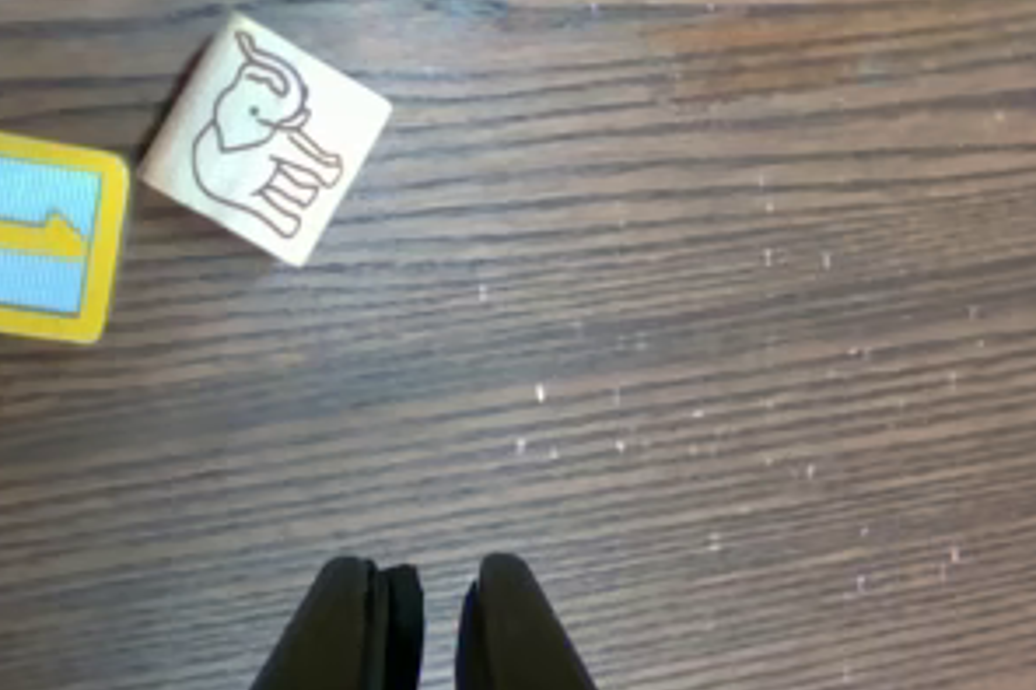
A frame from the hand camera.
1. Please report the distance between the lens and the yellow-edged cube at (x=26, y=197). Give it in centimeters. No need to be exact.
17 centimeters, roughly.
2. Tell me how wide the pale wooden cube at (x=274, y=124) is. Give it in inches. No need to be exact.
Something like 1 inch.
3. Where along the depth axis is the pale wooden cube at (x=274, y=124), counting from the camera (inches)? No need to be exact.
Estimated at 7 inches.
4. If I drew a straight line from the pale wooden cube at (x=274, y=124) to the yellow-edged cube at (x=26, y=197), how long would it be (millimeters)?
I'd say 39 millimeters.
